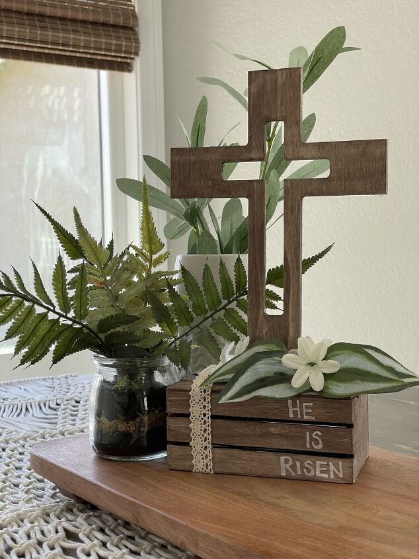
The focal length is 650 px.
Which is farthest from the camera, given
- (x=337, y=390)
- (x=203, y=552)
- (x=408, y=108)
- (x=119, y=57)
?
(x=119, y=57)

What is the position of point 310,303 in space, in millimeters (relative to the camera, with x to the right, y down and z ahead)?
(316, 74, 2029)

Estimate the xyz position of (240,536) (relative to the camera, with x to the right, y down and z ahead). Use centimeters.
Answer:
(2, 21, 52)

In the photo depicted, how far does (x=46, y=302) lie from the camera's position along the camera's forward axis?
71cm

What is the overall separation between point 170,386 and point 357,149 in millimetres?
319

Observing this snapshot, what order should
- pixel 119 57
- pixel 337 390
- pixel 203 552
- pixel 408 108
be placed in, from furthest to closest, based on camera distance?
pixel 119 57
pixel 408 108
pixel 337 390
pixel 203 552

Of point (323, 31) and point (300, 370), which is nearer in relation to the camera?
point (300, 370)

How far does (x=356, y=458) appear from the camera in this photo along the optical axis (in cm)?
64

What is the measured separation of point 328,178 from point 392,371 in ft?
0.69

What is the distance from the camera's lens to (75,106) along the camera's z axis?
2207 millimetres

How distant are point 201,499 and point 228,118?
177 centimetres

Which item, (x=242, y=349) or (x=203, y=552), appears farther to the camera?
(x=242, y=349)

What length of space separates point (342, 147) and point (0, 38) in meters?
1.53

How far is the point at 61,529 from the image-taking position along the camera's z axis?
61 centimetres

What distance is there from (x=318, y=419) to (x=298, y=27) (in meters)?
1.65

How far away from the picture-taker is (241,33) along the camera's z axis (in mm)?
2145

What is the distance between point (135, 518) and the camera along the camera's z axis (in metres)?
0.60

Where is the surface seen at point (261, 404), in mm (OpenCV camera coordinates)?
(53, 128, 668)

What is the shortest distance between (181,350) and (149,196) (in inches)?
15.6

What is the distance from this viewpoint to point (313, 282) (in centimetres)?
202

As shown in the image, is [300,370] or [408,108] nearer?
[300,370]

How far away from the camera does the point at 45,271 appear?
219 centimetres

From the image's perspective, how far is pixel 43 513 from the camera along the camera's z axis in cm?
66
